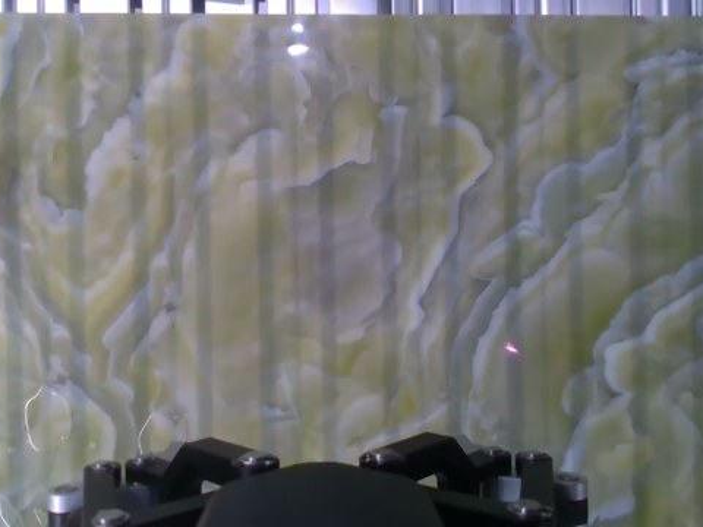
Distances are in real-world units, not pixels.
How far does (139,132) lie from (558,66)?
0.272m

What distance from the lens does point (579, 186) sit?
43.1 cm

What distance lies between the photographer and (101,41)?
1.374ft

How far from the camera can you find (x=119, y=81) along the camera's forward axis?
0.419 meters

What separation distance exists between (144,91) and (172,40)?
3.7 centimetres

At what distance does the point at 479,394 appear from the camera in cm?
43.1

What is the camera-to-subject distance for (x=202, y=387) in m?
0.423

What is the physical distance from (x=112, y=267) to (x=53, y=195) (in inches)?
2.31

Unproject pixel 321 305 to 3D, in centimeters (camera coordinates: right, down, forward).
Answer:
(-1.9, 2.7, 42.6)

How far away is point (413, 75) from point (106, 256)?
0.753ft

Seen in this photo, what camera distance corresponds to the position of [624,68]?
17.03 inches

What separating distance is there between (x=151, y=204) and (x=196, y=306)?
0.072 meters

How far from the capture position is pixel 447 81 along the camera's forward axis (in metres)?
0.428

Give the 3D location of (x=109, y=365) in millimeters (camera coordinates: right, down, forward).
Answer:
(-155, 65, 420)

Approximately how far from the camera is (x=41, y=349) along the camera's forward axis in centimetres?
41.8

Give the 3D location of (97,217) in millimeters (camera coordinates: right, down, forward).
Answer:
(-163, -30, 420)

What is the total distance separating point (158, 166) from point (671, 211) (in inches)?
13.03

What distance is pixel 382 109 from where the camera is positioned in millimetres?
426
